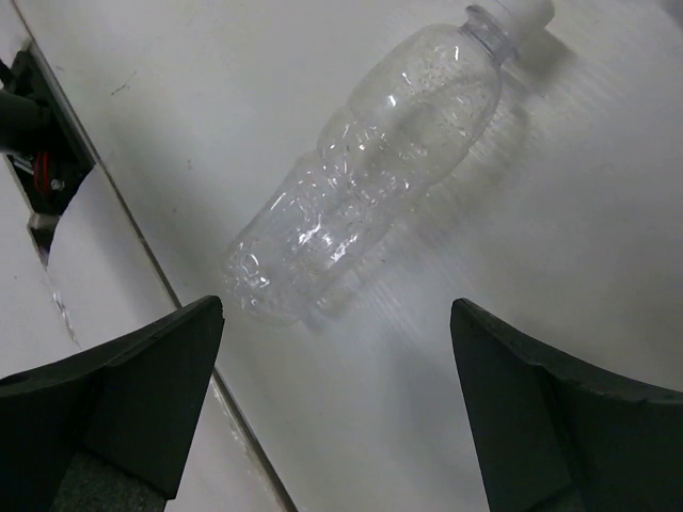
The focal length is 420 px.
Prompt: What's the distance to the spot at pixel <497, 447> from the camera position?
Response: Estimated at 102 mm.

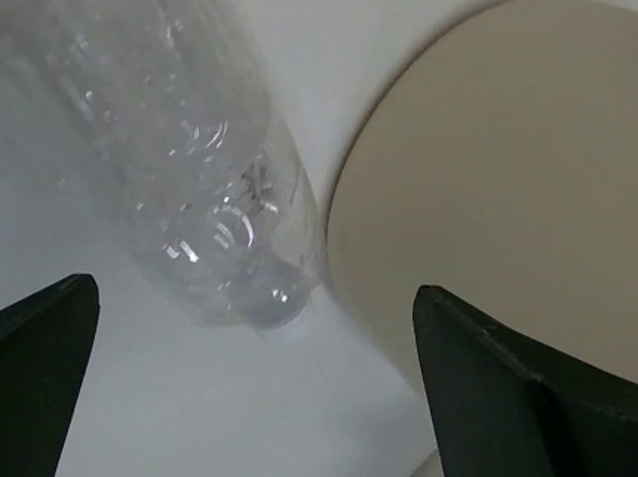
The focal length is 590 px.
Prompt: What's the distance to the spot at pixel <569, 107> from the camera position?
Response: Estimated at 216 mm.

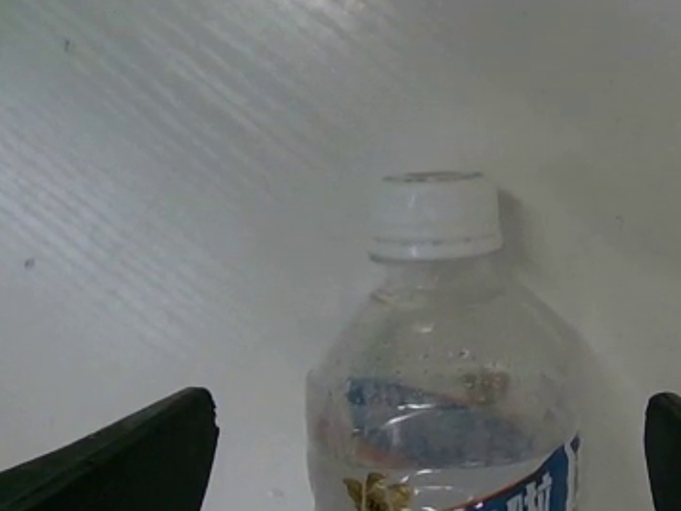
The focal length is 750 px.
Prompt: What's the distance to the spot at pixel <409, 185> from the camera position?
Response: Estimated at 169 mm.

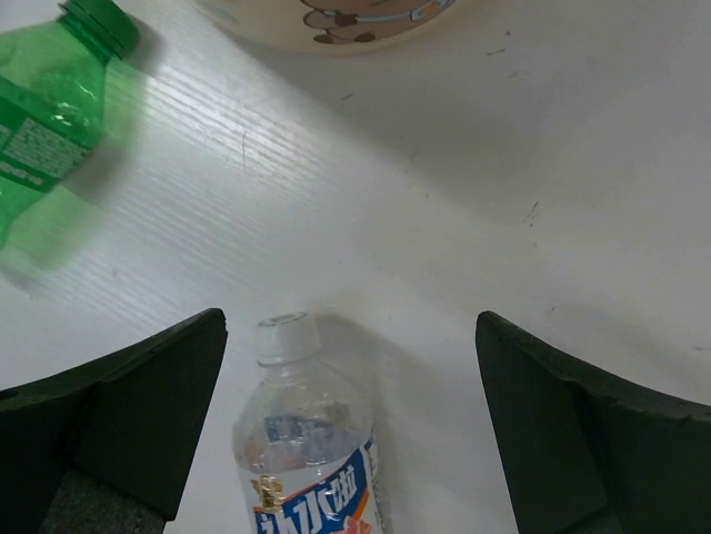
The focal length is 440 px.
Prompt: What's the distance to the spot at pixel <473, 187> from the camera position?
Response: Estimated at 230 mm.

